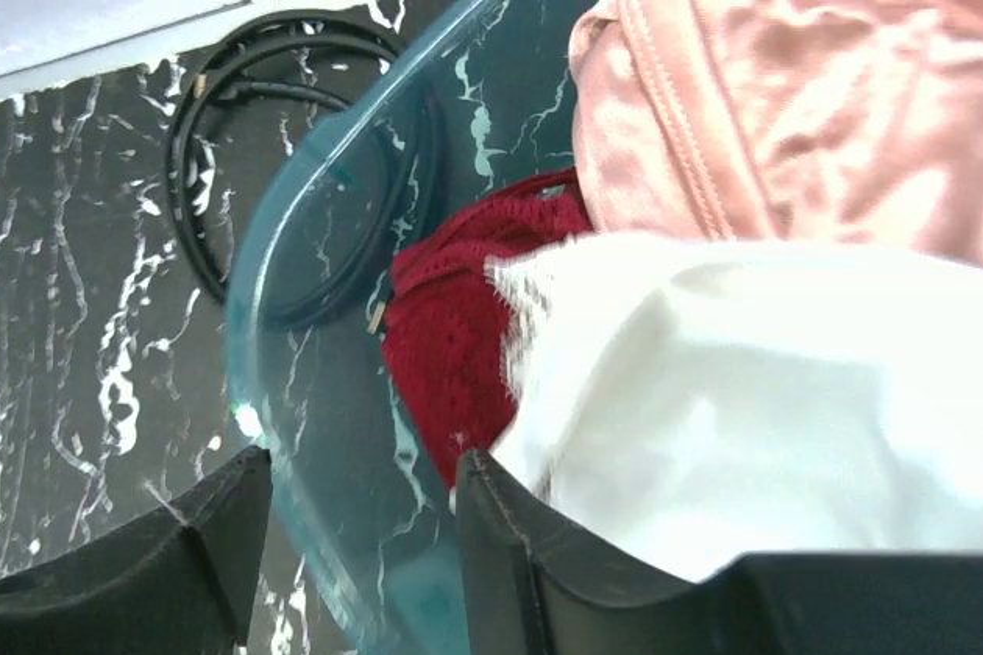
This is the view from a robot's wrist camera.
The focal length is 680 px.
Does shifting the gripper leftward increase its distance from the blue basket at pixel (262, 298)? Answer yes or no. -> No
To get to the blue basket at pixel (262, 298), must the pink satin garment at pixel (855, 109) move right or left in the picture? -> Left
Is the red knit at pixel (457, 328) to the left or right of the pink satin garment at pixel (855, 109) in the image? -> Left
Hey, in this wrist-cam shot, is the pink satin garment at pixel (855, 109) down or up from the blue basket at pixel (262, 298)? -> Up
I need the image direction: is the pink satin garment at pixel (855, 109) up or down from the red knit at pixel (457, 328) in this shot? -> Up
